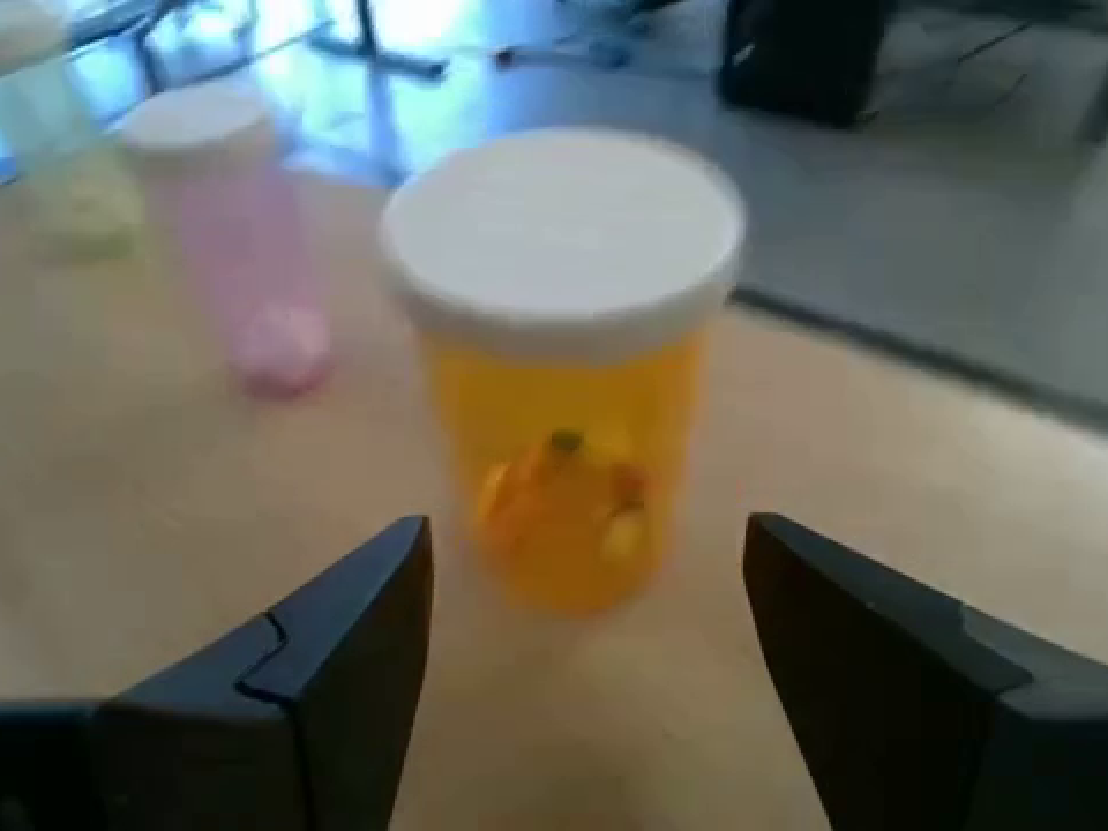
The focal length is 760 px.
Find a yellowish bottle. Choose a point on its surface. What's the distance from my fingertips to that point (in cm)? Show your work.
Where the fingertips would meet: pixel (604, 546), depth ≈ 10.9 cm
Yellowish bottle: pixel (564, 238), depth ≈ 9.0 cm
Forward = object depth - fingertip depth = 9.0 - 10.9 = -1.9 cm
Right of the fingertips ≈ -0.7 cm
Down from the fingertips ≈ -4.0 cm
Total distance = sqrt(forward^2 + right^2 + down^2) = sqrt((-1.9)^2 + (-0.7)^2 + (-4.0)^2) = 4.5 cm
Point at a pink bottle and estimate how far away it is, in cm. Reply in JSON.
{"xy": [199, 130], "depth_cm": 12.9}
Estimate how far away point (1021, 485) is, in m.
0.144
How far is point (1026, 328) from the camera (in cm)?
167.6
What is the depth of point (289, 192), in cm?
14.8
